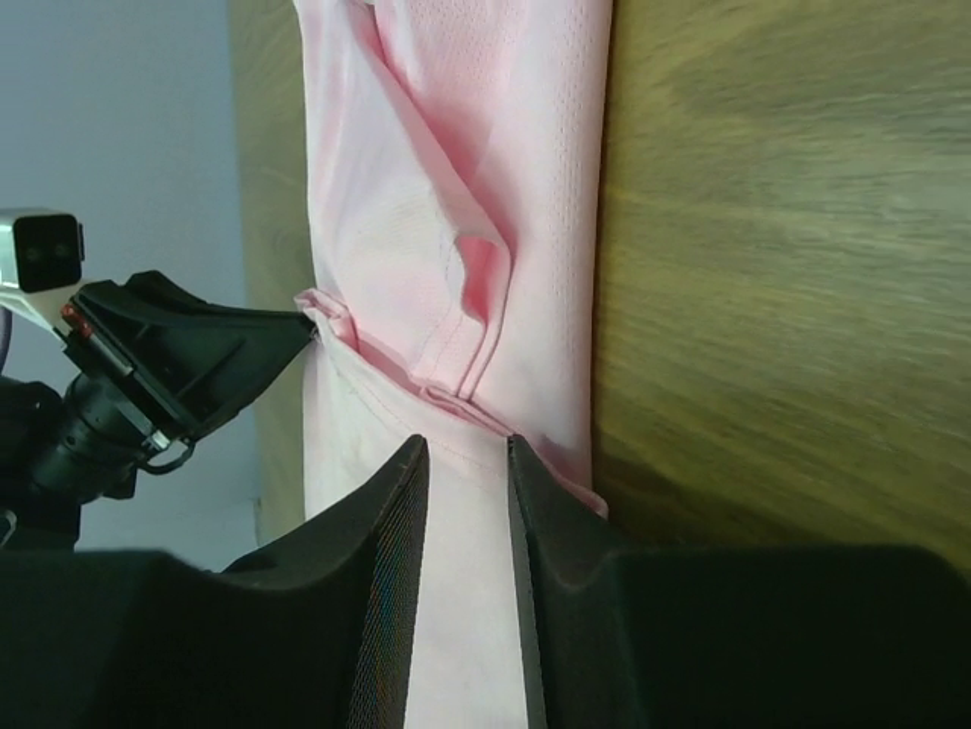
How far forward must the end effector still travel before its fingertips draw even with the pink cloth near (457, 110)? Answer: roughly 7.9 cm
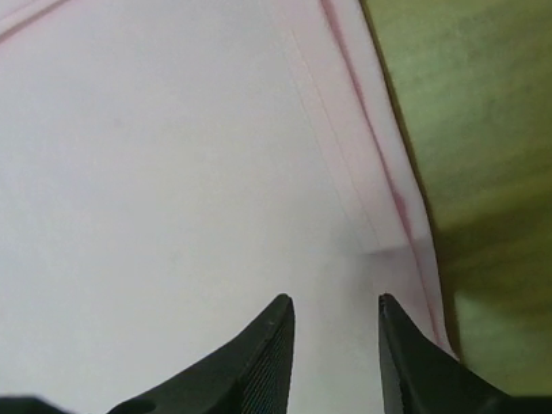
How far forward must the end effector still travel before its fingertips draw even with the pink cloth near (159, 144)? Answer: roughly 6.4 cm
